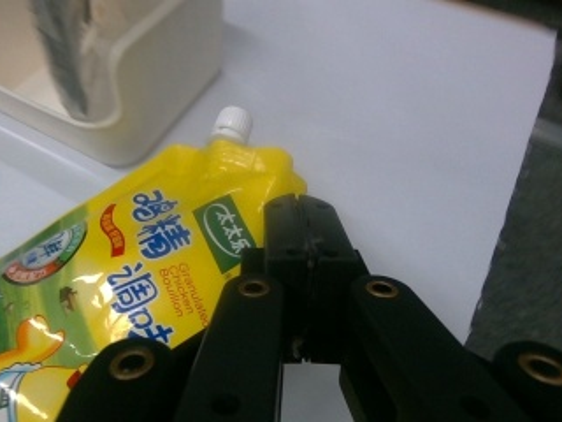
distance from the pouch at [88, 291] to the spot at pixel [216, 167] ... 80 millimetres
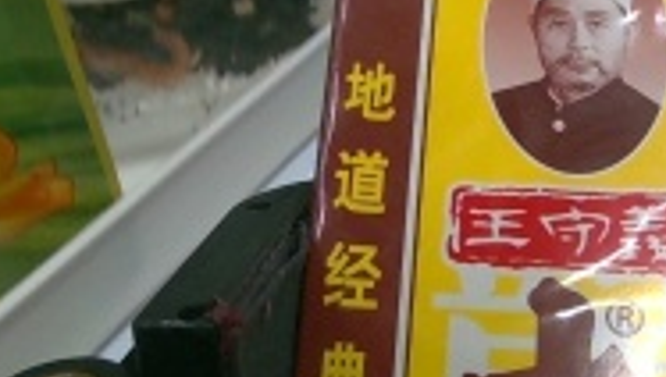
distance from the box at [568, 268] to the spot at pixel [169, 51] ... 196 millimetres
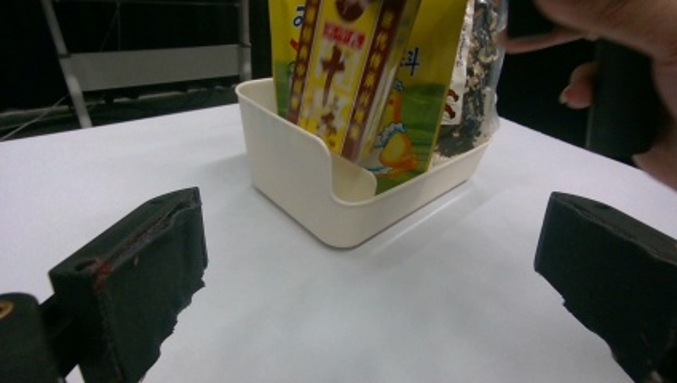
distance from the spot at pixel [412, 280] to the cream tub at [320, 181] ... 99 millimetres
